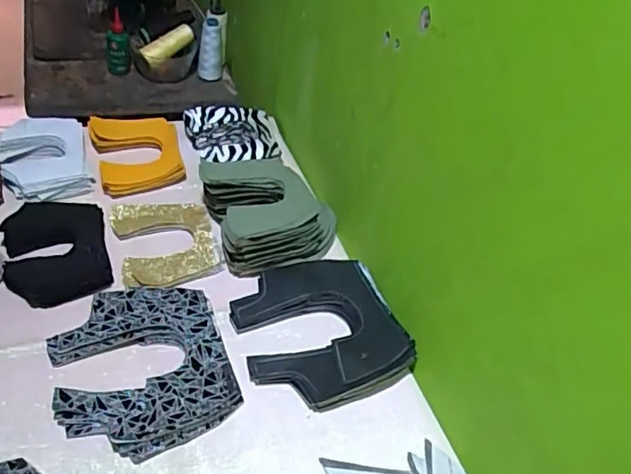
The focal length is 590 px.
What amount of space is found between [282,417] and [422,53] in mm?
421

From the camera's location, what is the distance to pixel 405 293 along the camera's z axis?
0.73 metres

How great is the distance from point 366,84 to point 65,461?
0.57 metres

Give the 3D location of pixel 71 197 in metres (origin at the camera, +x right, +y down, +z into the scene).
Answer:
(-0.359, -0.058, 0.835)

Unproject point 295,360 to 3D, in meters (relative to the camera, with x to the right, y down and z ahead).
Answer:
(-0.024, 0.142, 0.678)

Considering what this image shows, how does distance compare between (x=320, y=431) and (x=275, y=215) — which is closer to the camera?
(x=320, y=431)

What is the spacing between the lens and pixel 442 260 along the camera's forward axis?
677 millimetres

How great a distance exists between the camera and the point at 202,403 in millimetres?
602

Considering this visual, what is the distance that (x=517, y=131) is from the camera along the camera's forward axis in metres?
0.55

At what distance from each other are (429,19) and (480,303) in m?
0.30

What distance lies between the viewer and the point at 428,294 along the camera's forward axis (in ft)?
2.28

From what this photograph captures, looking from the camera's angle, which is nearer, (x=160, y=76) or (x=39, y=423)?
(x=39, y=423)

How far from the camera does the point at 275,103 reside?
1159 millimetres

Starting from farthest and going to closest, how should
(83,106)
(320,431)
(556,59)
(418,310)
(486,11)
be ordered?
(83,106) > (418,310) > (320,431) > (486,11) > (556,59)

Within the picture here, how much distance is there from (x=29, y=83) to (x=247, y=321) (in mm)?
733

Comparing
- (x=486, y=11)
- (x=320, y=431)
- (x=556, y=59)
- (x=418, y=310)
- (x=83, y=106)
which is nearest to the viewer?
(x=556, y=59)

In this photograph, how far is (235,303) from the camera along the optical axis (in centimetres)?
72.4

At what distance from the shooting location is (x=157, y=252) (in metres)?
0.79

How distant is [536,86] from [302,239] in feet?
1.18

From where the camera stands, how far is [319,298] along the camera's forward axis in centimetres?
75.1

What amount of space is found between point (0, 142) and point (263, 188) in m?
0.42

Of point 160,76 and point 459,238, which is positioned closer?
point 459,238

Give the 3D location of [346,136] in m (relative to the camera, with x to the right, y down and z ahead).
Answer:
(0.043, -0.145, 0.870)
